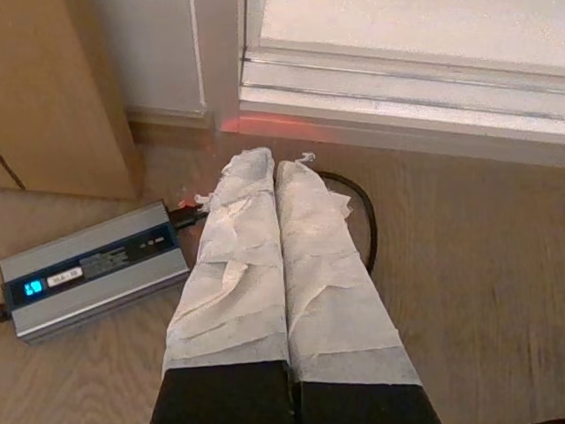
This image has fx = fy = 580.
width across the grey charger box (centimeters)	10
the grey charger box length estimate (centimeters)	21
